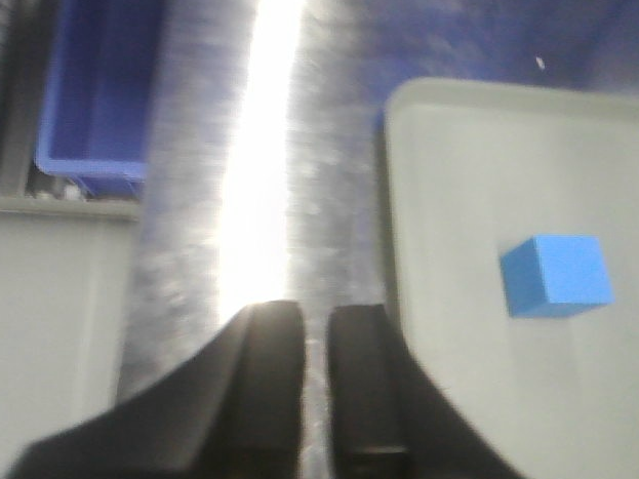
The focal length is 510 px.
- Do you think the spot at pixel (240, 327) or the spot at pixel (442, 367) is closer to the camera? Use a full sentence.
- Between the spot at pixel (240, 327) and the spot at pixel (442, 367), the lens is nearest to the spot at pixel (240, 327).
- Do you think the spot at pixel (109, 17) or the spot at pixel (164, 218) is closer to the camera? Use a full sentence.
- Between the spot at pixel (109, 17) and the spot at pixel (164, 218), the lens is nearest to the spot at pixel (164, 218).
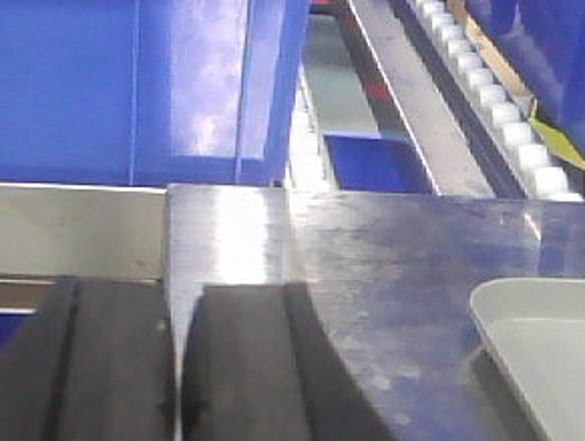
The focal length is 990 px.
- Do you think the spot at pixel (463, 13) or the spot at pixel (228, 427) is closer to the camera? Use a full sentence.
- Between the spot at pixel (463, 13) and the spot at pixel (228, 427), the lens is nearest to the spot at pixel (228, 427).
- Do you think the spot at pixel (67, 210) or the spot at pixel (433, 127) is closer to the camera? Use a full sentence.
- Between the spot at pixel (67, 210) and the spot at pixel (433, 127), the lens is nearest to the spot at pixel (67, 210).
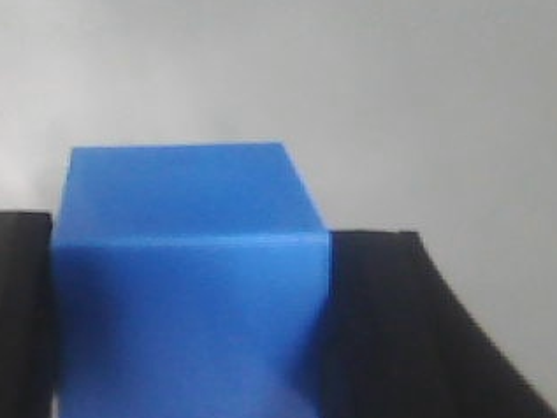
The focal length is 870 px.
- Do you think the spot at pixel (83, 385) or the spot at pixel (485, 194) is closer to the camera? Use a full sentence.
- Between the spot at pixel (83, 385) and the spot at pixel (485, 194), the lens is nearest to the spot at pixel (83, 385).
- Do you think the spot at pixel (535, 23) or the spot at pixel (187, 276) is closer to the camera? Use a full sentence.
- Between the spot at pixel (535, 23) and the spot at pixel (187, 276), the lens is nearest to the spot at pixel (187, 276).
